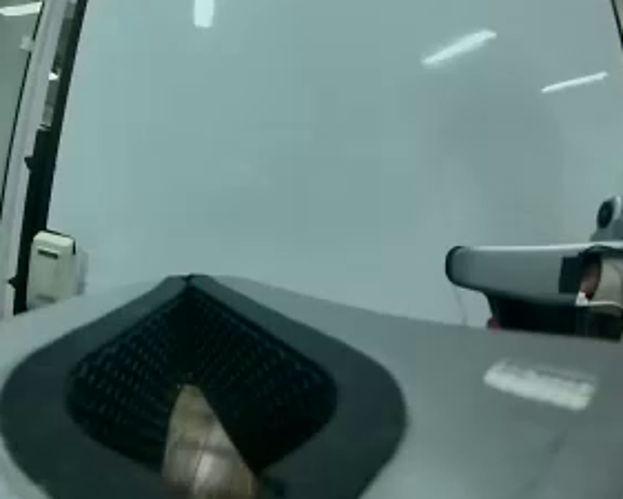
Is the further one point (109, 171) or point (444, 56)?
point (444, 56)

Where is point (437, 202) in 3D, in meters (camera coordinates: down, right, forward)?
(-0.063, 0.196, 0.550)

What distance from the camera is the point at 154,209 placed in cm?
44.5

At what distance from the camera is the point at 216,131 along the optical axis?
44.4 cm

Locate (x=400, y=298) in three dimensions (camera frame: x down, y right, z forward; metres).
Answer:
(0.076, 0.134, 0.565)

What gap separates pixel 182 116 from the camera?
0.427 metres

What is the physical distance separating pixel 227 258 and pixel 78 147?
27.9cm

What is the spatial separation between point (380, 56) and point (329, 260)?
1.038 ft

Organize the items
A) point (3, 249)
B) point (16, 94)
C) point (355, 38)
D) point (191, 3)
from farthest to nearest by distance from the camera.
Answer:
point (3, 249) → point (16, 94) → point (355, 38) → point (191, 3)

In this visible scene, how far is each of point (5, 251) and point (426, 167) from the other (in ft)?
6.531

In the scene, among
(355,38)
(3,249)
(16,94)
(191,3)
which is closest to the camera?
(191,3)

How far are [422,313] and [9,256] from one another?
1.955 metres

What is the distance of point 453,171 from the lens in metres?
0.548

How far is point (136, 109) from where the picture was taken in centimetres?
40.7

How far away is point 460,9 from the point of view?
0.507 m

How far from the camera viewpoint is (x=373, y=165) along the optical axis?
0.512 m

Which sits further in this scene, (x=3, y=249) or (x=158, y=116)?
(x=3, y=249)

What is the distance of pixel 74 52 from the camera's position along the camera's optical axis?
358 millimetres

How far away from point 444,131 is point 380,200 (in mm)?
153

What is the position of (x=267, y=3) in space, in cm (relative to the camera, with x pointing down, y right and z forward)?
(-36.6, -4.2, 42.2)

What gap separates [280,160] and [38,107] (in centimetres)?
175.8

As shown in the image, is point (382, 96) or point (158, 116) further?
point (382, 96)

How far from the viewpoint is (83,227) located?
0.424m
